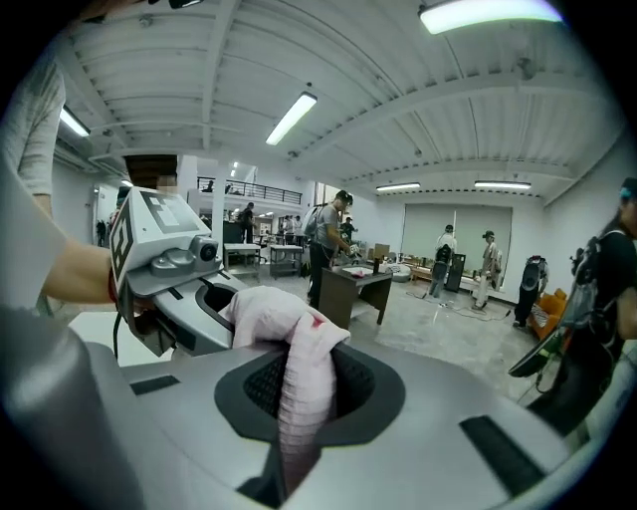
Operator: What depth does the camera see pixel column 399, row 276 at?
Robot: about 13.4 feet
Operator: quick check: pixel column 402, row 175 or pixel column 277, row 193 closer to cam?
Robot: pixel column 402, row 175
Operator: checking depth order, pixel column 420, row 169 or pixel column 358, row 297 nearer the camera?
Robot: pixel column 358, row 297
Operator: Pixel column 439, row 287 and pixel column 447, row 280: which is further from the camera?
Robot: pixel column 447, row 280
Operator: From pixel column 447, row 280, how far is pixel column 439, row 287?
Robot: about 3.6 feet
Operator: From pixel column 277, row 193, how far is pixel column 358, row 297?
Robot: about 14.7 feet
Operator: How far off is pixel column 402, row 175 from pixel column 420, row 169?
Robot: about 1.5 feet
